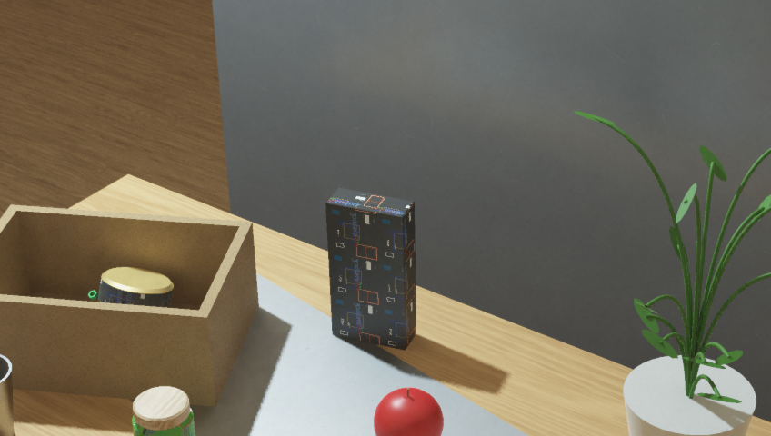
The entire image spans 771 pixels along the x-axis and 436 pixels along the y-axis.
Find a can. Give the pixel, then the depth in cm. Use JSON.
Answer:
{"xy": [135, 287], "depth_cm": 179.9}

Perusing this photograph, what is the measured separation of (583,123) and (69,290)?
66.5 cm

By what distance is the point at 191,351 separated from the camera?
1.696m

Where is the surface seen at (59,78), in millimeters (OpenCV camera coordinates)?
(-932, -399, 4470)

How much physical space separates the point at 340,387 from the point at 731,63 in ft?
1.881

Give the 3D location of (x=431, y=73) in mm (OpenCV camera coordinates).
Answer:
(60, -190, 2048)

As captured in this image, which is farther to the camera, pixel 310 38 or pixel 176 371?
pixel 310 38

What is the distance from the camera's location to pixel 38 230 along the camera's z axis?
6.174 ft

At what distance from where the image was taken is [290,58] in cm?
219.7

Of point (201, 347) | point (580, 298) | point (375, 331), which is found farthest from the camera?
point (580, 298)

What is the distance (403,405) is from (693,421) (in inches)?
11.80

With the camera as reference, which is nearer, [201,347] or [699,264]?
[699,264]

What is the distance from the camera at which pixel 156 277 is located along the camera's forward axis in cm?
184.9

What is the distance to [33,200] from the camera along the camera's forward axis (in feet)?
12.713

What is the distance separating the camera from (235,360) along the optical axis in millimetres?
1805

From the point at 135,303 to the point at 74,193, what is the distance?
216.6 centimetres

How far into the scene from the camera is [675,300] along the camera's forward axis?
1435 mm

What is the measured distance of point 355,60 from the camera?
2122mm
